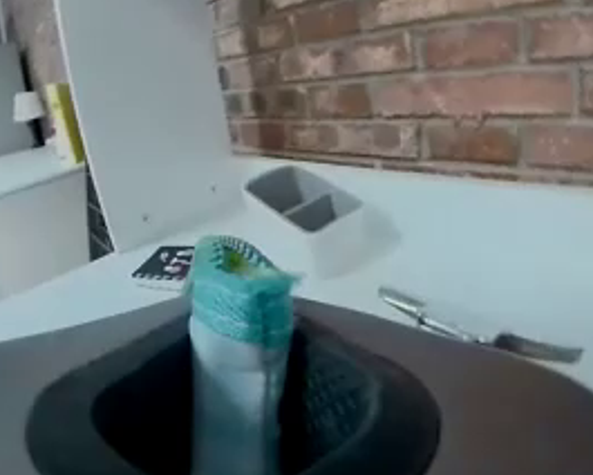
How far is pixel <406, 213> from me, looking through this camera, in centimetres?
Approximately 39.4 cm

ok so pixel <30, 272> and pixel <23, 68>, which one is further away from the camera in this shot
Pixel <23, 68>

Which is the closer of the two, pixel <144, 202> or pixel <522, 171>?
Pixel <522, 171>

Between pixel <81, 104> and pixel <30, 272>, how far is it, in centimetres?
Approximately 104.2 cm

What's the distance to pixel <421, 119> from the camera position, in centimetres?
Approximately 41.0 cm

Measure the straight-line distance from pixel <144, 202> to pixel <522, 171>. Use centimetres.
Approximately 50.3 cm

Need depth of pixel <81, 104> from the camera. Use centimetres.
Approximately 35.4 cm

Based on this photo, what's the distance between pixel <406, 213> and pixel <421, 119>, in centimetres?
Approximately 12.6 cm

